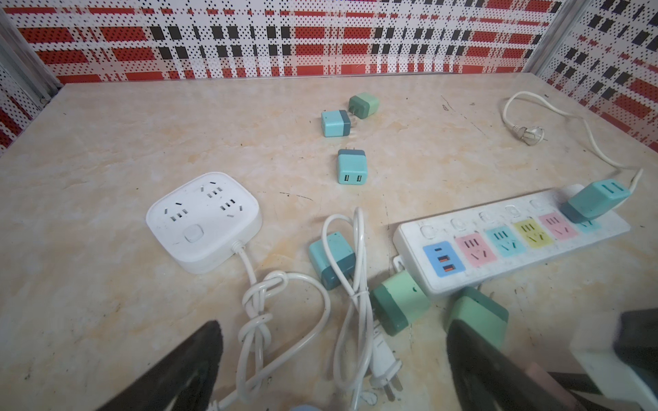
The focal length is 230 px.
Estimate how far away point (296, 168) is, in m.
0.350
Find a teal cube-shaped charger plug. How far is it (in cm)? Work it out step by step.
Position in the image: (353, 164)
Edge pixels: (351, 184), (353, 149)
Size in the image = √((353 - 351)² + (184 - 149)²) = 35 px
True size ≈ 4.9 cm
Distance from the camera = focal length · true size / size in the image = 230 · 4.9 / 35 = 32.2 cm
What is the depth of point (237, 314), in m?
0.223
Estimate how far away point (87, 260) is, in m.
0.242
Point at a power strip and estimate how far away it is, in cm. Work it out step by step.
Position in the image: (460, 247)
Edge pixels: (498, 201), (519, 267)
Size in the image = √((519 - 498)² + (267 - 201)²) = 69 px
True size ≈ 8.3 cm
Distance from the camera = focal length · true size / size in the image = 230 · 8.3 / 69 = 27.7 cm
